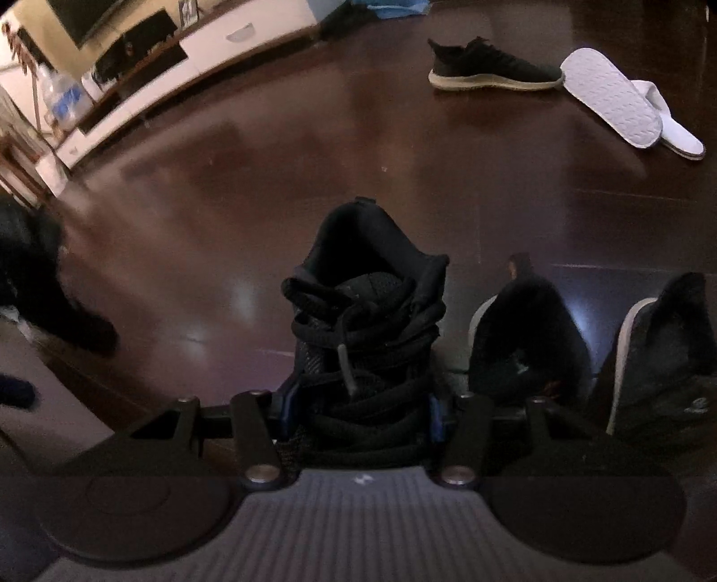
[request] How far away does the dark wooden floor located at (224, 179) sit from the point where this was shot? Roughly is fine.
[reply] around 62cm
[request] What depth does the camera see the tan sole located at (494, 82) at? Roughly is fine.
[reply] around 48cm
[request] Please determine whether pixel (544, 123) is closer to the camera than pixel (208, 416).
[reply] no
[request] please estimate depth for pixel (172, 334)
Roughly is fine.
[reply] around 47cm
[request] please estimate depth for pixel (143, 342)
Roughly is fine.
[reply] around 49cm
[request] Ranking pixel (278, 261) and pixel (614, 224) by distance from the camera, which comes out farther?
[reply] pixel (278, 261)
[request] the depth at pixel (215, 287)? Roughly is fine.
[reply] around 48cm
[request] How distant is the dark wooden floor located at (224, 179) from the tan sole located at (494, 82)? Roughly is fine.
[reply] around 56cm
